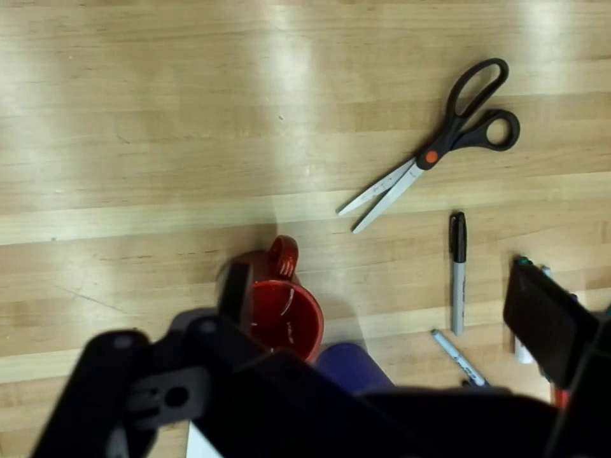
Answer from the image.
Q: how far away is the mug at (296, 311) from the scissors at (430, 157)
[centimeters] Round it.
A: 18 cm
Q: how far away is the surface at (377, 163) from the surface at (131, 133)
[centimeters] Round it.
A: 22 cm
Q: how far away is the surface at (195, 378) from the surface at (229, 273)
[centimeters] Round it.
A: 4 cm
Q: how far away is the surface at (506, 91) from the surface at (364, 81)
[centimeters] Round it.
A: 14 cm
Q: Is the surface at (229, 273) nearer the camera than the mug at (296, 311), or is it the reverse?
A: the surface at (229, 273)
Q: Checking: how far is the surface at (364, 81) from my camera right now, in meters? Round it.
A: 0.41 m
